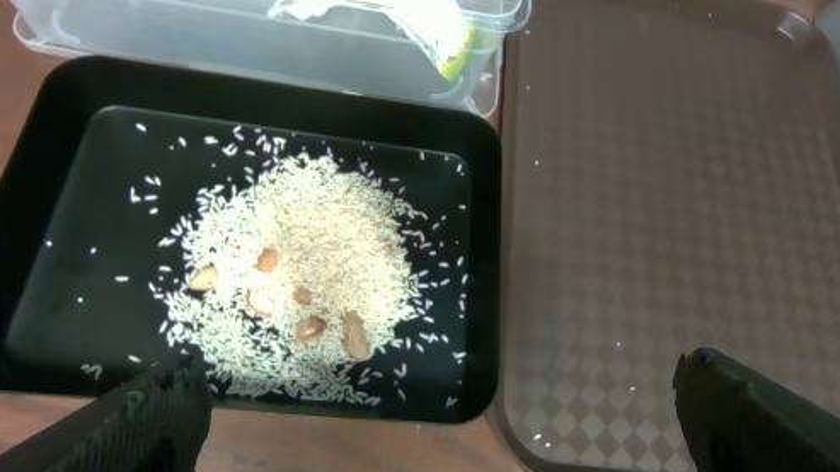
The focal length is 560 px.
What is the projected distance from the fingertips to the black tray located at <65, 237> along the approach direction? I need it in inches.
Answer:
The along-axis distance from the fingertips to the black tray located at <65, 237> works out to 7.8 in.
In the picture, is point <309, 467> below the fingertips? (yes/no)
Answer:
Yes.
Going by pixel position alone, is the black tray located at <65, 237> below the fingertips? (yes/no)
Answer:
No.
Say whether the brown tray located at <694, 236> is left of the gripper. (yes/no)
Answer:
no
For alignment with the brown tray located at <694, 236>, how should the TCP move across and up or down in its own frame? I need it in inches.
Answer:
The sideways and vertical offset from the gripper's axis to the brown tray located at <694, 236> is 7.2 in to the right and 5.3 in down.
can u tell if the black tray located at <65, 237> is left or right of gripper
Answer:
The side of the gripper that the black tray located at <65, 237> is on is the left.
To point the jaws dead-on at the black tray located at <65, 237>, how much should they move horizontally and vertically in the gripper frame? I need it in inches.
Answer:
The sideways and vertical offset from the gripper's axis to the black tray located at <65, 237> is 8.4 in to the left and 3.7 in down.
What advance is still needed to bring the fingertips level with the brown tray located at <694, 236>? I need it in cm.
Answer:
To be level with the brown tray located at <694, 236>, the gripper must still advance 26.9 cm.
